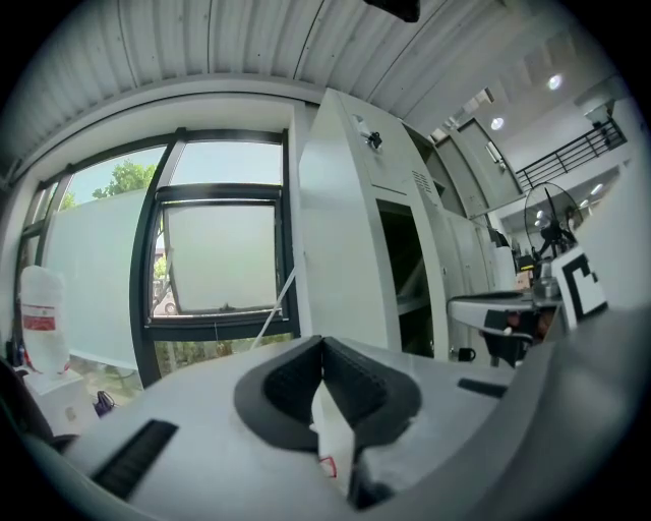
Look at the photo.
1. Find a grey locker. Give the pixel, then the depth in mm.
column 341, row 235, 338 mm
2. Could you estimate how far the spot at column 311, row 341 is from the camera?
98 mm.
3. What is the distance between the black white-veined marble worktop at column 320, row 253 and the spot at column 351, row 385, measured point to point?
Not in this picture.
